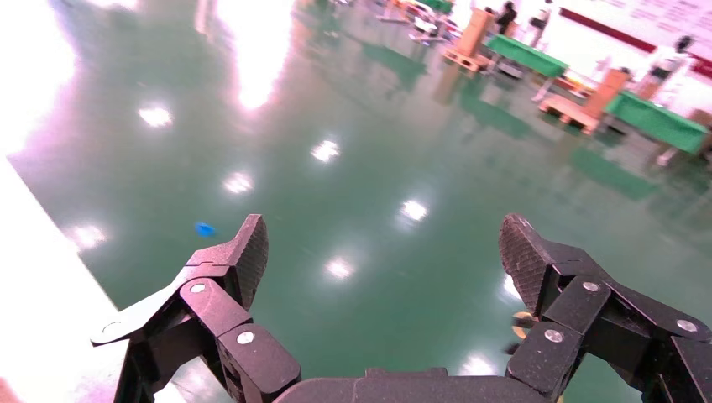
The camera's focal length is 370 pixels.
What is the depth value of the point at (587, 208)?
About 2.98 m

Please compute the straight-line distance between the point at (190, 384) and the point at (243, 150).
About 1.25 m

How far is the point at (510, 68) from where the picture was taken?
About 5.88 m

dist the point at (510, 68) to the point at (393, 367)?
About 5.83 m

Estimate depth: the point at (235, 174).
About 1.82 m

